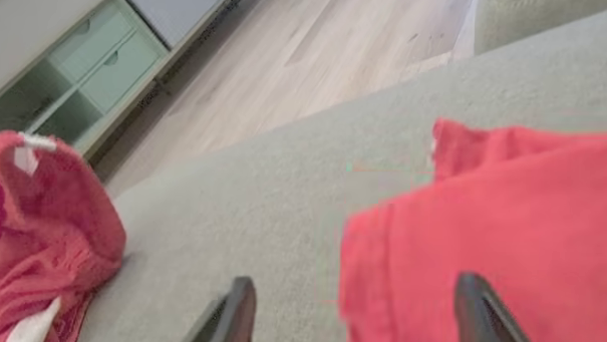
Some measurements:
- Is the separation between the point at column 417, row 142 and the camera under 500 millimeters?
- Yes
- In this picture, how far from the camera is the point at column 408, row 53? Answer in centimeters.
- Maybe 130.2 centimeters.
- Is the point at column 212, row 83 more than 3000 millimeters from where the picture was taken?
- No
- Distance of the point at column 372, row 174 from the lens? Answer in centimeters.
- Around 26.2 centimeters.
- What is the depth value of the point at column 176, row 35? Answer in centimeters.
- About 240.5 centimeters.
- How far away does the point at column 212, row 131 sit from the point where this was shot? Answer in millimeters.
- I'd estimate 1779 millimeters.
